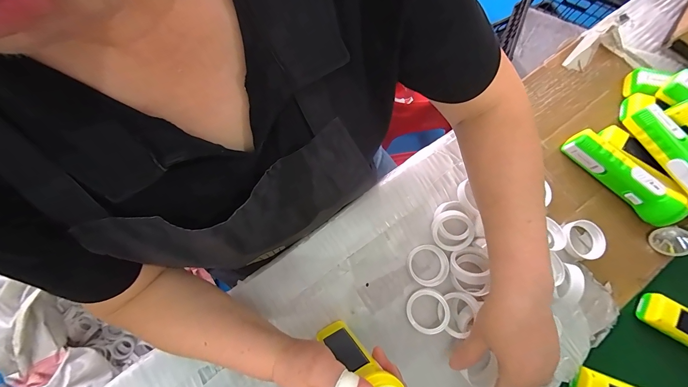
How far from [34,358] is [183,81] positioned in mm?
848

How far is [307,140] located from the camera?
0.757ft

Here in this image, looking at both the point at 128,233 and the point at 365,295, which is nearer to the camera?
the point at 128,233

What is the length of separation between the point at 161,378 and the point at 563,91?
0.704 metres

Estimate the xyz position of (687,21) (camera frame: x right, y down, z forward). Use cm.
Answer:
(51.2, -25.6, 43.1)

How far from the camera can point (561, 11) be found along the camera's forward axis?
1091 millimetres

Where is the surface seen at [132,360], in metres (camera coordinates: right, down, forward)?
(-0.581, 0.457, 0.793)

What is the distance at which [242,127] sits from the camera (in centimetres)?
21.1

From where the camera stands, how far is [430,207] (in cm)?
40.8

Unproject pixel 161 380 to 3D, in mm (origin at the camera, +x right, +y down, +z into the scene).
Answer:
(-226, 232, 359)

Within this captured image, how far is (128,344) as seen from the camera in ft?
2.634

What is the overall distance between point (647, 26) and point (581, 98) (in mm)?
182

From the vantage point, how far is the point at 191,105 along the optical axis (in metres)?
0.185

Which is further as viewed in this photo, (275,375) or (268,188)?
(275,375)

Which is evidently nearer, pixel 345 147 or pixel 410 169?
pixel 345 147

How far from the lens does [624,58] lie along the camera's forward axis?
1.498 feet

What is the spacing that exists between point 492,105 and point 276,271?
0.321m

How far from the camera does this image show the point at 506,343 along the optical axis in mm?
273

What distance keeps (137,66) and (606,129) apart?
57.1 cm

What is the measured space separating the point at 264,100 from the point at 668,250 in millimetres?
555

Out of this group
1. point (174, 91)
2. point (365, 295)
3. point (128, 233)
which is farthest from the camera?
point (365, 295)

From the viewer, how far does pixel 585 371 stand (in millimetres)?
359

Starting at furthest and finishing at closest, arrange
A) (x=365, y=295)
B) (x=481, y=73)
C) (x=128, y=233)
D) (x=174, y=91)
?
1. (x=365, y=295)
2. (x=481, y=73)
3. (x=128, y=233)
4. (x=174, y=91)
